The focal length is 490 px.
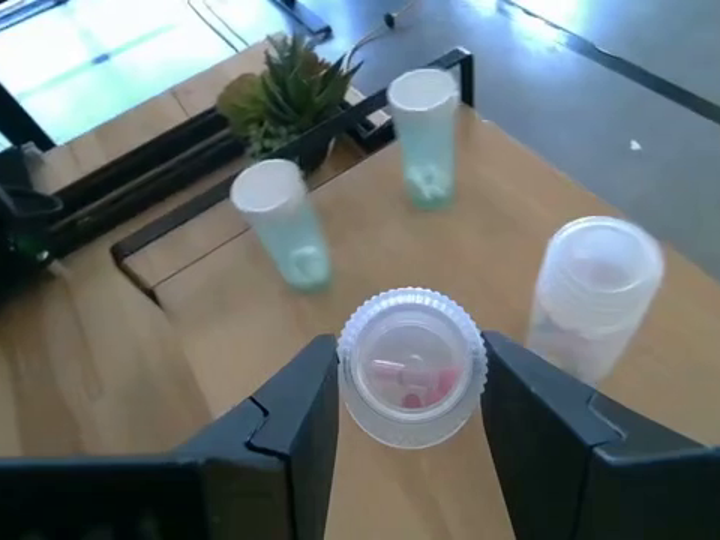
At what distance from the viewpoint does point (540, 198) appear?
229 millimetres

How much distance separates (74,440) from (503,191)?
0.354 meters

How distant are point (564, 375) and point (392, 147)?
204 mm

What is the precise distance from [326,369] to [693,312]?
0.170 meters

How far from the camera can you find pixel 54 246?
0.464m

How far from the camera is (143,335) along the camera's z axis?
16.05 inches

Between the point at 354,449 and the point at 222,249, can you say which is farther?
the point at 222,249

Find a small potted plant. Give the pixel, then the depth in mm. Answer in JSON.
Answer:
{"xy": [288, 86], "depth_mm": 400}

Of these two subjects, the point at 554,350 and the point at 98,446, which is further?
the point at 98,446

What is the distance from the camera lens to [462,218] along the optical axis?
0.232 meters

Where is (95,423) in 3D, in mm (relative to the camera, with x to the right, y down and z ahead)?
(-201, 117, 369)

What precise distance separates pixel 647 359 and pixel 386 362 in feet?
0.435

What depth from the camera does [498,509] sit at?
6.41 inches

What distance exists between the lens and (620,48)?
178.7 cm

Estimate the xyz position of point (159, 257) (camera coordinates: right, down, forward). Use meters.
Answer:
(-0.102, -0.006, 0.248)

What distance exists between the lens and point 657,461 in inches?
1.88

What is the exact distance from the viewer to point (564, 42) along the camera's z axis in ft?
6.136

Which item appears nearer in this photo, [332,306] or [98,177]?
[332,306]
